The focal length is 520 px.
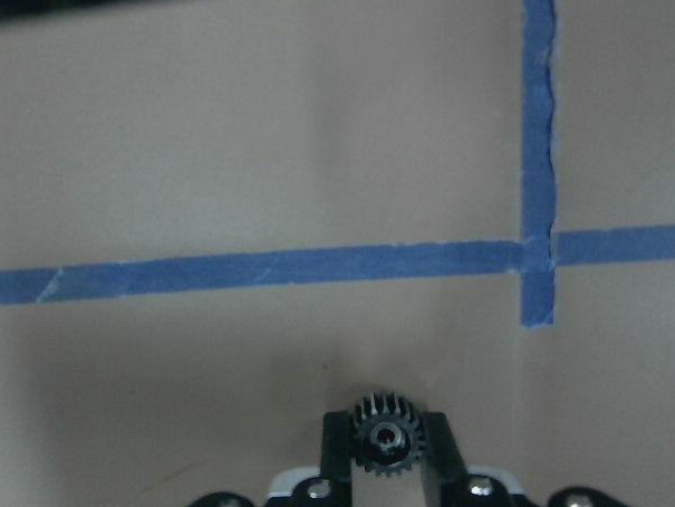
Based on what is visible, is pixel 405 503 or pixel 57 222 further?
pixel 57 222

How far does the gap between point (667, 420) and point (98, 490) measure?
0.178 m

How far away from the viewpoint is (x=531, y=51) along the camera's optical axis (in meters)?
0.138

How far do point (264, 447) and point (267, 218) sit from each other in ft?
0.232

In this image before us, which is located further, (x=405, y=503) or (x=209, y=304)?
(x=209, y=304)

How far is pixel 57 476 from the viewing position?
16.1 cm

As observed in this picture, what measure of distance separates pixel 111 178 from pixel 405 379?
0.103 metres

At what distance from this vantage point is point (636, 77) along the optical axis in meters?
0.139

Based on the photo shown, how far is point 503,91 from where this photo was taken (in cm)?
14.0

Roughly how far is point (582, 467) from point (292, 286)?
107mm

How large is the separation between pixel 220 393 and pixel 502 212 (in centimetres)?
9.9

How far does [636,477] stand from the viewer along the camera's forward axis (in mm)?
160

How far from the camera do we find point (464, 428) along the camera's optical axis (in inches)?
6.20

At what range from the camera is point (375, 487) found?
0.113 m

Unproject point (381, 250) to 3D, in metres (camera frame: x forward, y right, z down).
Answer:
(0.148, 0.012, -0.001)

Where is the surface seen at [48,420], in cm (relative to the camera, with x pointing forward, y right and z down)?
(15.8, -8.8, 5.1)

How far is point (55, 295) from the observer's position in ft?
0.496

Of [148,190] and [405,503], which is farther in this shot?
[148,190]

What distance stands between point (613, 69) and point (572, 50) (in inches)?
0.48

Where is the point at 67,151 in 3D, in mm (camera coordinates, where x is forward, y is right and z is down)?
(144, -75, -28)

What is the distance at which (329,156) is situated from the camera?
0.144 m
